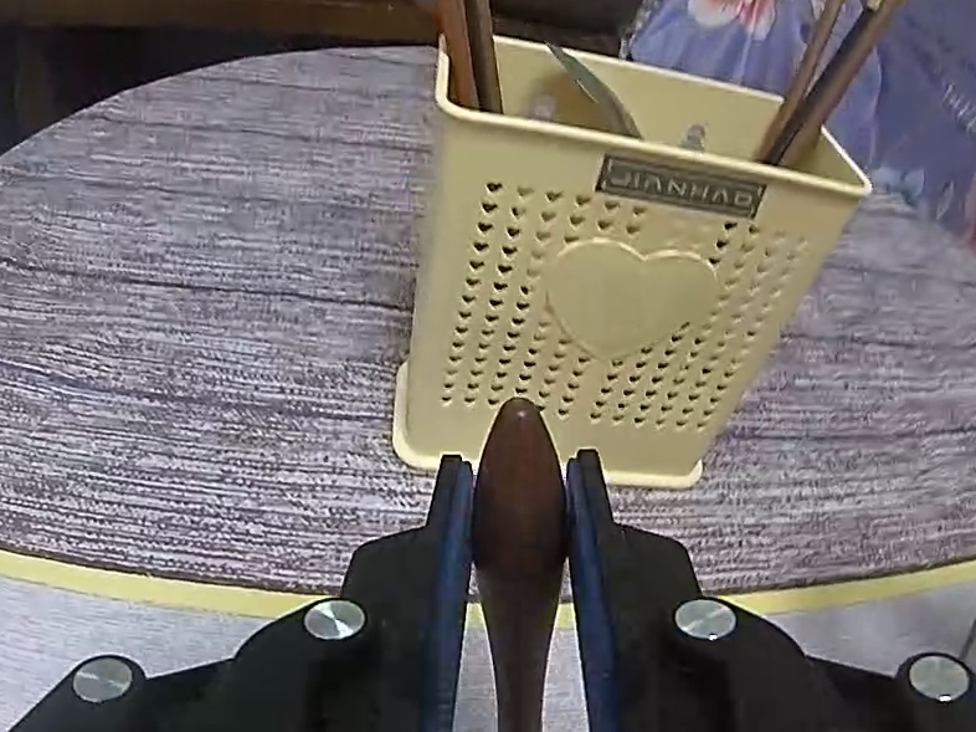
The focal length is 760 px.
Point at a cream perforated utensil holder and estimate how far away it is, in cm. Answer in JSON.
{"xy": [605, 280], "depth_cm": 24.3}
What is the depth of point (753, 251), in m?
0.240
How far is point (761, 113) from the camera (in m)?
0.280
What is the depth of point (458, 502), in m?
0.106
